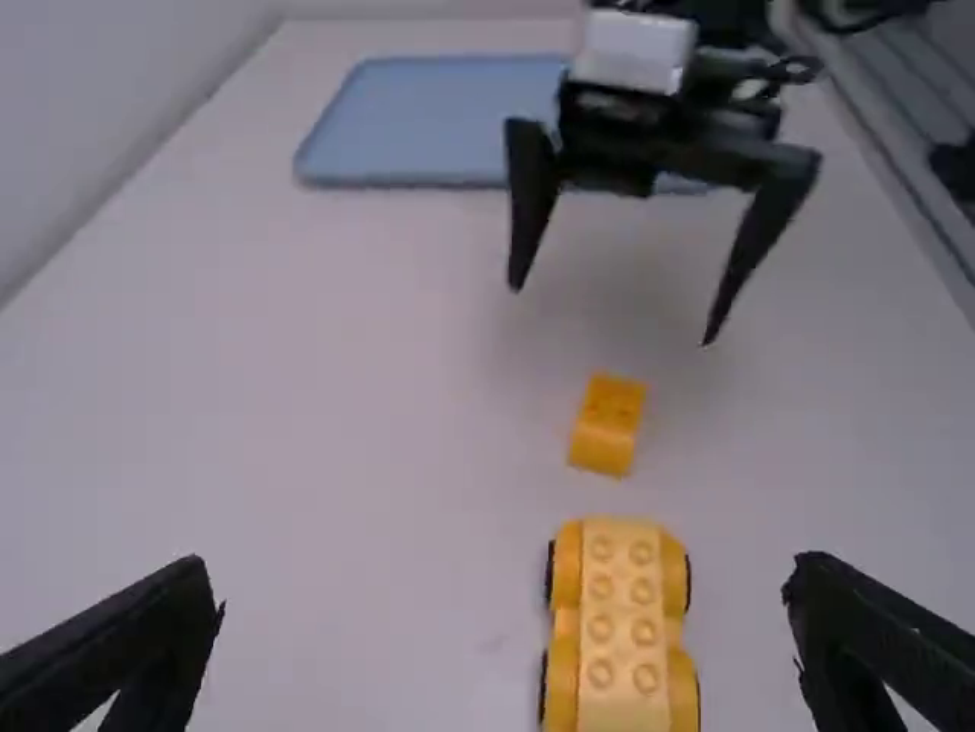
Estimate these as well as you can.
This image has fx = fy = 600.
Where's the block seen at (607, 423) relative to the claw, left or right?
right

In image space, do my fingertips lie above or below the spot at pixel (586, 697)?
above

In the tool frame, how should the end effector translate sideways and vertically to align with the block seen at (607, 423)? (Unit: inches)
right by 2.1 in, down by 3.4 in

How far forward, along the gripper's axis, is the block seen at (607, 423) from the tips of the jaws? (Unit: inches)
7.7 in

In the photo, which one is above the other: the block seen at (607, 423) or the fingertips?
the block seen at (607, 423)

